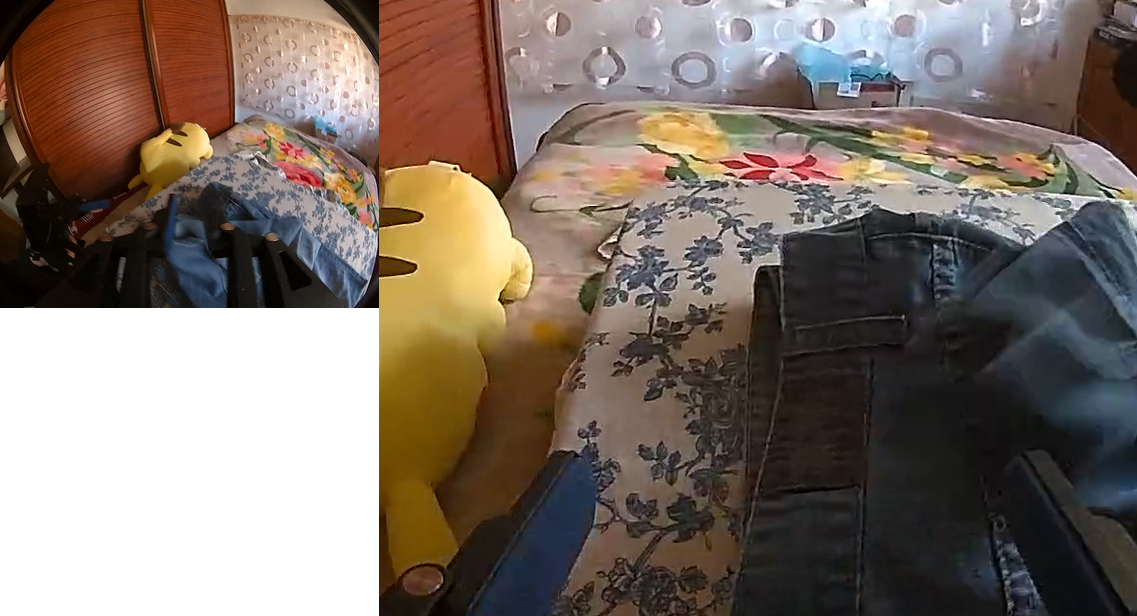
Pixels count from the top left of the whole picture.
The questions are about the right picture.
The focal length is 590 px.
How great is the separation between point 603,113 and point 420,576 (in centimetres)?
134.9

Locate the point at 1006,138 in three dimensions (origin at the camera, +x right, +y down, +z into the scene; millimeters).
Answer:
(624, -430, 1358)

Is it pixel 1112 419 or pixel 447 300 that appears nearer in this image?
pixel 1112 419

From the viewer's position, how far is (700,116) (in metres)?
1.275

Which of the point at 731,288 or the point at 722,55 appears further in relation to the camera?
the point at 722,55

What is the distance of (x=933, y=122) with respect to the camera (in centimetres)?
137.6

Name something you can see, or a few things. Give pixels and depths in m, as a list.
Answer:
- bright flowered blanket (840,155): 1.191 m

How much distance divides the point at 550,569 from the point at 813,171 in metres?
1.089

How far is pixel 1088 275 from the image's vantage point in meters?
0.225

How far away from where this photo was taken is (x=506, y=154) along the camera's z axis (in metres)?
1.156

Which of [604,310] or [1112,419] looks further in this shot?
[604,310]

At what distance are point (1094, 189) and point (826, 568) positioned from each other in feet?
4.174

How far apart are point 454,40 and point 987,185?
3.434ft

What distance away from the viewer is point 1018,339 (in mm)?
218

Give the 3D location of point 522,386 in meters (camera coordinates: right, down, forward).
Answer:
(-0.232, 0.077, 0.548)

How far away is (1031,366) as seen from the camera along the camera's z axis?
0.671 ft

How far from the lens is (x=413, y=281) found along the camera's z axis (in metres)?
0.481

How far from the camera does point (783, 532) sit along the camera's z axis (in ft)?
0.631
